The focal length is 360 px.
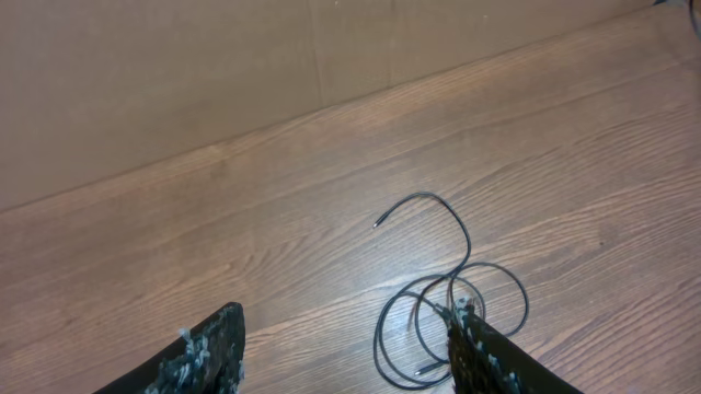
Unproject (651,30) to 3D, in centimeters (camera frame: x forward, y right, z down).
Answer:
(79.4, 67.4, -37.7)

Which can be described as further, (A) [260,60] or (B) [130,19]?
(A) [260,60]

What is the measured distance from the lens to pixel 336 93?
720 millimetres

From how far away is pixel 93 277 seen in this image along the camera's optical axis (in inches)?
23.79

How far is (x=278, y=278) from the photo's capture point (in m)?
0.587

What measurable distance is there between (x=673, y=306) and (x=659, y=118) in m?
0.372

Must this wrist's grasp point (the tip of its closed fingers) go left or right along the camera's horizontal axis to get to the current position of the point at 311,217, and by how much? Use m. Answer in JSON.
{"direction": "left", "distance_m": 0.070}

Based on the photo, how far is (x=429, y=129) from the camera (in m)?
0.704

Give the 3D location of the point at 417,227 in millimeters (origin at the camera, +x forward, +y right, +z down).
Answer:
(614, 114, 51)

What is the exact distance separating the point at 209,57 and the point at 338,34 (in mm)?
215

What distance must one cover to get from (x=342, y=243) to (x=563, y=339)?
0.366 m

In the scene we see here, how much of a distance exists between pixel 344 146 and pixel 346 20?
8.76 inches

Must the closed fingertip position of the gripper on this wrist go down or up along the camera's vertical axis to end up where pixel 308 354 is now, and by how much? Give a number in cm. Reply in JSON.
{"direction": "down", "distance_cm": 20.1}

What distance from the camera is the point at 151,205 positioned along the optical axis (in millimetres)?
661

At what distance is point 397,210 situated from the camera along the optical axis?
24.80 inches

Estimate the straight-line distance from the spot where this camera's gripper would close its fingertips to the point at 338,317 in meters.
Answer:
0.485

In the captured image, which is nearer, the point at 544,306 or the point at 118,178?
the point at 544,306

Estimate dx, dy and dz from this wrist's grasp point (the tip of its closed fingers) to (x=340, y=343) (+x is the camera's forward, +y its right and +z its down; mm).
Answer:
(443, -17, 187)

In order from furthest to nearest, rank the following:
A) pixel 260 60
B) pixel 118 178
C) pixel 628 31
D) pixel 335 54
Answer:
pixel 628 31 > pixel 118 178 > pixel 335 54 > pixel 260 60

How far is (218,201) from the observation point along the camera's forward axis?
65.7 centimetres

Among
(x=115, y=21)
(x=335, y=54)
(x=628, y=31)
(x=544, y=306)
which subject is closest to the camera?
(x=115, y=21)

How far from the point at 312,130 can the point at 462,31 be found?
35.3cm

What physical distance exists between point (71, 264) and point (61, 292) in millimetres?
49

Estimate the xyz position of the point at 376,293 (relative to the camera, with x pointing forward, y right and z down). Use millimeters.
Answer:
(568, 39, 153)

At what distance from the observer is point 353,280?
579 mm

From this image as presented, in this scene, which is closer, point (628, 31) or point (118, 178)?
point (118, 178)

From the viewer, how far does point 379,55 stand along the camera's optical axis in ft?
2.204
